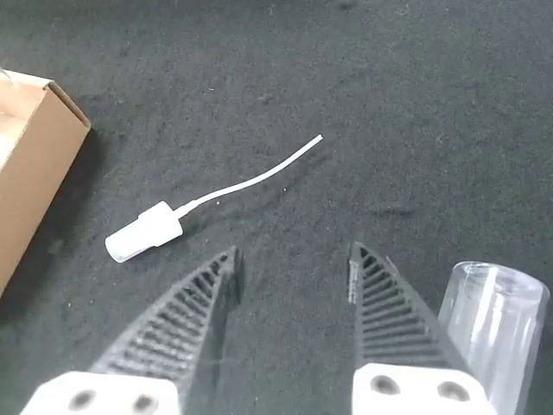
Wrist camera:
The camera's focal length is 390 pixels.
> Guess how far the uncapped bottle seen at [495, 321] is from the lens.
about 0.199 metres
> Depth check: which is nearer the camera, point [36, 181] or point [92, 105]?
point [36, 181]
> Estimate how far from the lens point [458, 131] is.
about 0.269 metres
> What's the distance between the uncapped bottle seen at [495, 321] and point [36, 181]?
about 0.292 metres
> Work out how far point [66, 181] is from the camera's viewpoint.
about 0.290 metres
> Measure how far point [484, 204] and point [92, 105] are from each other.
about 0.295 metres
